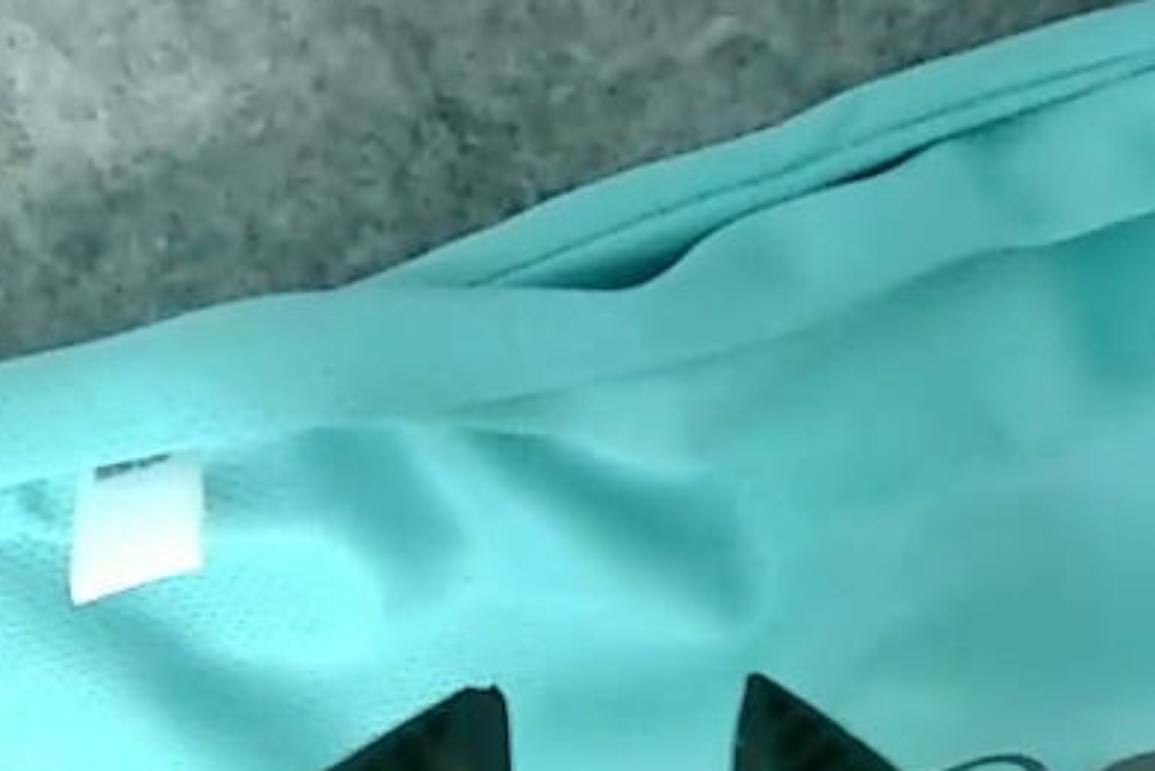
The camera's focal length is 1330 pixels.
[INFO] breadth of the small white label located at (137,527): 1.2 cm
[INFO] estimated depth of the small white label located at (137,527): 12.2 cm
